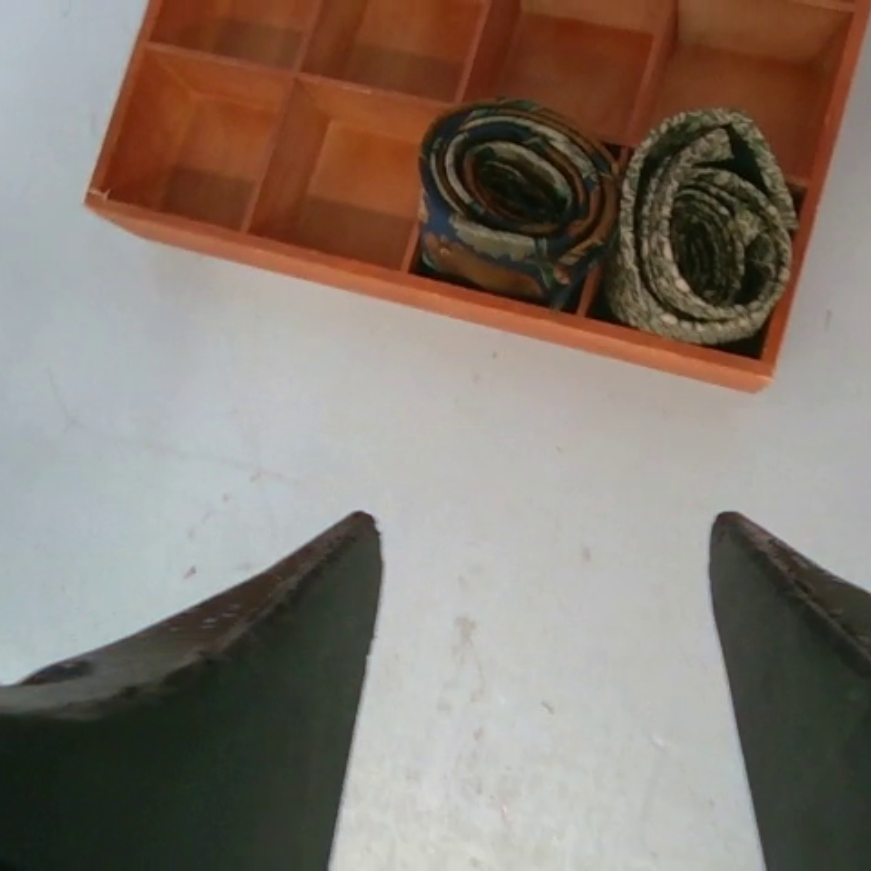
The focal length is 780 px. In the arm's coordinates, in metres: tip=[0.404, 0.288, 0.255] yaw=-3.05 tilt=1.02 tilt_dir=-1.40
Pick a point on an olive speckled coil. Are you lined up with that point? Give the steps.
Olive speckled coil: at (706, 222)
Spot straight below the gripper: (614, 534)
Offset right in the image ≈ 0.047 m
Offset up in the image ≈ 0.136 m
Image right, in the arm's axes = (cos(yaw), sin(yaw)) = (cos(-3.05), sin(-3.05)) = (-0.996, -0.091)
Image up, in the arm's axes = (-sin(yaw), cos(yaw)) = (0.091, -0.996)
Move = offset right × image right + offset up × image up = 0.047 × (-0.996, -0.091) + 0.136 × (0.091, -0.996) = (-0.034, -0.140) m
Goal = tip + move = (0.404, 0.288) + (-0.034, -0.140) = (0.370, 0.148) m
Length of the move = √((-0.034)² + (-0.140)²) = 0.144 m
Lined up (within 0.02 m)? 0.144 ≥ 0.02, so no
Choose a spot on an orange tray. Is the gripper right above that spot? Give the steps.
Orange tray: at (298, 254)
Spot straight below the gripper: (614, 534)
Offset right in the image ≈ -0.144 m
Offset up in the image ≈ 0.132 m
Image right, in the arm's axes = (cos(yaw), sin(yaw)) = (cos(-3.05), sin(-3.05)) = (-0.996, -0.091)
Image up, in the arm's axes = (-sin(yaw), cos(yaw)) = (0.091, -0.996)
Move = offset right × image right + offset up × image up = -0.144 × (-0.996, -0.091) + 0.132 × (0.091, -0.996) = (0.155, -0.118) m
Goal = tip + move = (0.404, 0.288) + (0.155, -0.118) = (0.559, 0.170) m
Length of the move = √(0.155² + (-0.118)²) = 0.195 m
Lined up (within 0.02 m)? 0.195 ≥ 0.02, so no
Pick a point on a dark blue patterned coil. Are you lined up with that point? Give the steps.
Dark blue patterned coil: at (518, 191)
Spot straight below the gripper: (614, 534)
Offset right in the image ≈ -0.036 m
Offset up in the image ≈ 0.152 m
Image right, in the arm's axes = (cos(yaw), sin(yaw)) = (cos(-3.05), sin(-3.05)) = (-0.996, -0.091)
Image up, in the arm's axes = (-sin(yaw), cos(yaw)) = (0.091, -0.996)
Move = offset right × image right + offset up × image up = -0.036 × (-0.996, -0.091) + 0.152 × (0.091, -0.996) = (0.050, -0.148) m
Goal = tip + move = (0.404, 0.288) + (0.050, -0.148) = (0.454, 0.140) m
Length of the move = √(0.050² + (-0.148)²) = 0.156 m
Lined up (within 0.02 m)? 0.156 ≥ 0.02, so no
